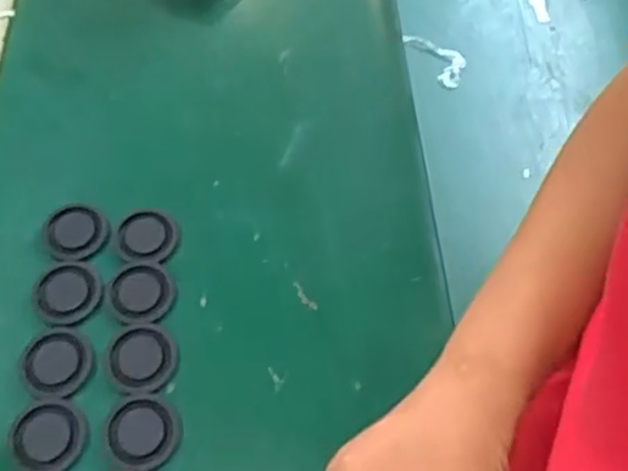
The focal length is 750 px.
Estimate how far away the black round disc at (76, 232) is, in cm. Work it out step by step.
Endpoints: (44, 232), (109, 232)
Actual size ≈ 4.7 cm
Apparent size = 109 − 44 = 65 px
Distance = focal length × actual size ÷ apparent size = 750 × 4.7 ÷ 65 = 54.2 cm
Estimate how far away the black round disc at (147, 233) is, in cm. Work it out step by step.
Endpoints: (116, 236), (179, 236)
Actual size ≈ 4.6 cm
Apparent size = 179 − 116 = 63 px
Distance = focal length × actual size ÷ apparent size = 750 × 4.6 ÷ 63 = 54.8 cm
